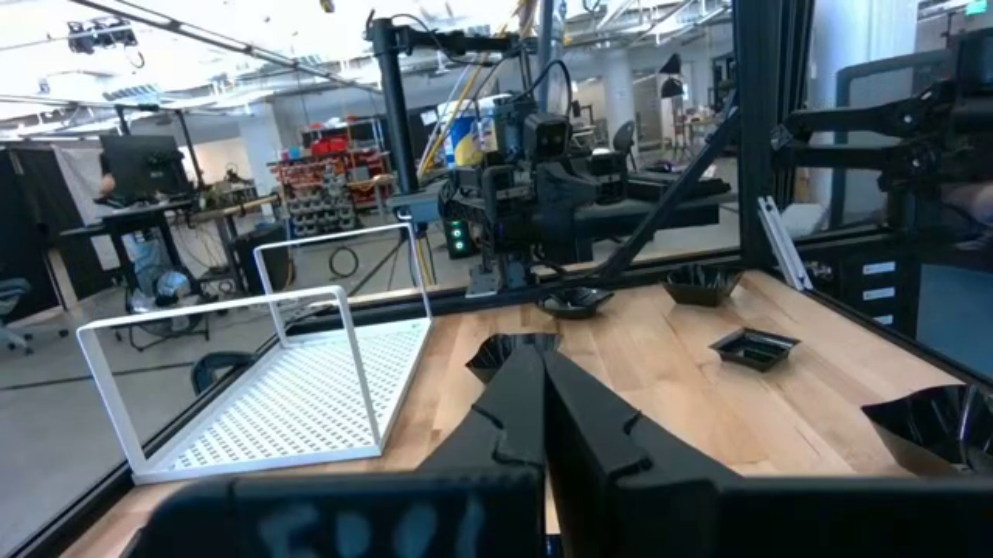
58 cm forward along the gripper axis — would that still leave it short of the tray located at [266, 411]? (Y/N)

N

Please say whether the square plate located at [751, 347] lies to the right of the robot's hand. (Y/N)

Y

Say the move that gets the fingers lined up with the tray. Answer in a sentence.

To point right at the tray, I need to shift 21.7 cm left and 20.0 cm down.

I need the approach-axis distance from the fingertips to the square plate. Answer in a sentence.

Measured along the approach axis, the fingertips are short of the square plate by 25.8 cm.

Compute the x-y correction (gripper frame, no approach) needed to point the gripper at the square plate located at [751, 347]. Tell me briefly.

Shift 18.7 cm right and 12.7 cm down.

